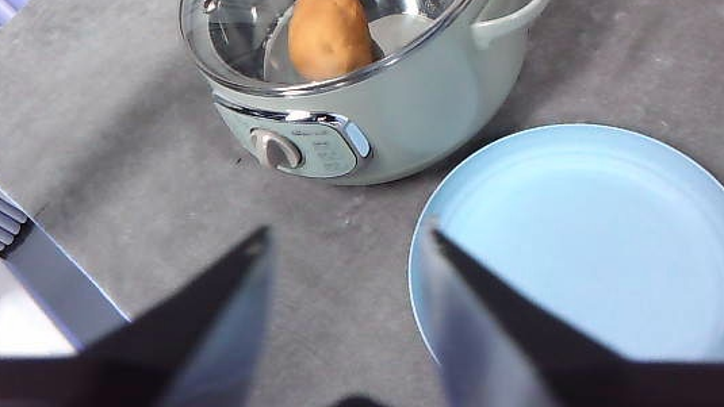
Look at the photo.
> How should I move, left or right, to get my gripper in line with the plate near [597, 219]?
right
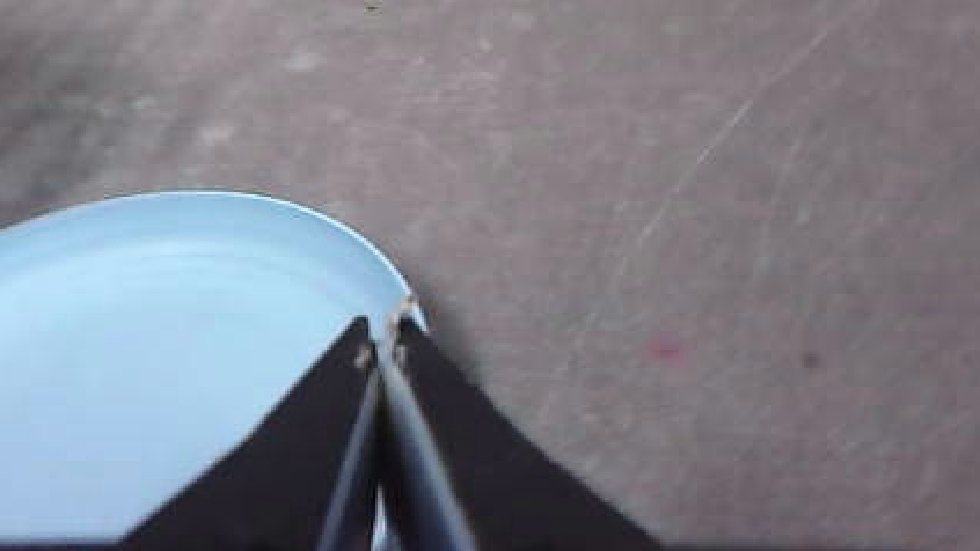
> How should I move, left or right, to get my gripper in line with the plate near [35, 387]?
left
